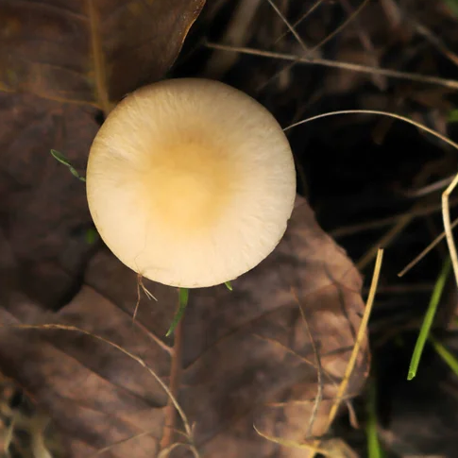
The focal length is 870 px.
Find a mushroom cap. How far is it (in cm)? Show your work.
Location: (190, 182)
Endpoints: (116, 107), (265, 256)
Size in the image = √((265 - 116)² + (256 - 107)²) = 211 px
Real size ≈ 3.9 cm
Depth = focal length × real size / size in the image = 870 × 3.9 / 211 = 16.1 cm
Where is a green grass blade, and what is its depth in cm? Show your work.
Location: (429, 318)
Endpoints: (409, 379), (449, 258)
Size in the image = √((449 - 409)² + (379 - 258)²) = 127 px
Real size ≈ 2.7 cm
Depth = focal length × real size / size in the image = 870 × 2.7 / 127 = 18.5 cm
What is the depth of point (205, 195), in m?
0.161
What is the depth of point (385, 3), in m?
0.202
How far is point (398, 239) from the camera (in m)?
0.207
